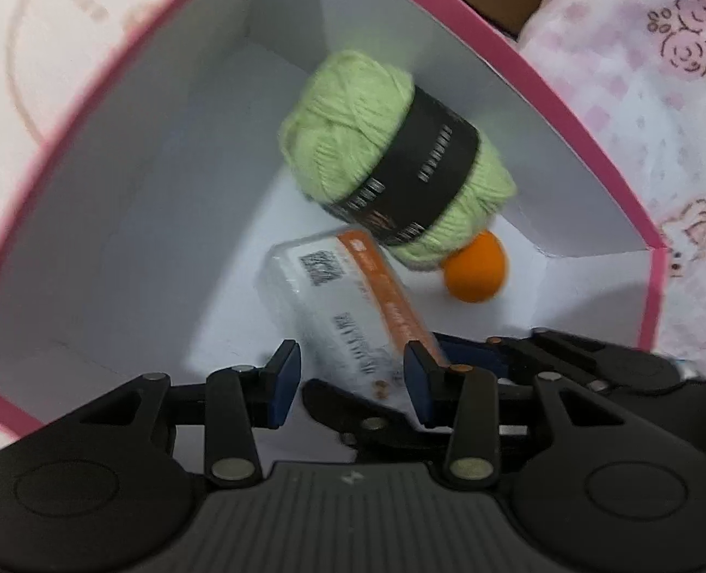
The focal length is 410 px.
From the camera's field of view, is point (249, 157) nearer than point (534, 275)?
Yes

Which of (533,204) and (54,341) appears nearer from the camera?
(54,341)

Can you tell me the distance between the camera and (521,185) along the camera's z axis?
0.759ft

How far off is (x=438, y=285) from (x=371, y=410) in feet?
0.428

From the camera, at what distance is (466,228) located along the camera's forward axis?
18.7cm

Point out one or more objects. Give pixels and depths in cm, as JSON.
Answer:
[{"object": "cartoon-print bed", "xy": [45, 56], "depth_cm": 14.6}]

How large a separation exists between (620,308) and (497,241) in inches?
4.12

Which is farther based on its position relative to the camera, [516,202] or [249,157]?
[516,202]

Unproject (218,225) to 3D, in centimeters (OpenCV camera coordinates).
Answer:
(-6.7, -3.0, 19.2)

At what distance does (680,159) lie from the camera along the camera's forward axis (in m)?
0.207

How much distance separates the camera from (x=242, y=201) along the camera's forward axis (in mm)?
198

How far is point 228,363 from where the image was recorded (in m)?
0.194

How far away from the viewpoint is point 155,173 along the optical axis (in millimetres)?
178

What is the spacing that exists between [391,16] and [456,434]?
17.0 cm

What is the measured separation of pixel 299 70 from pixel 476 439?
0.216 m

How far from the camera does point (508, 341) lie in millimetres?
189

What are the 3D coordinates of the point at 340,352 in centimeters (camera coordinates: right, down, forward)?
(-0.5, 2.6, 16.1)

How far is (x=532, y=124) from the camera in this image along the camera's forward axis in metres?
0.181
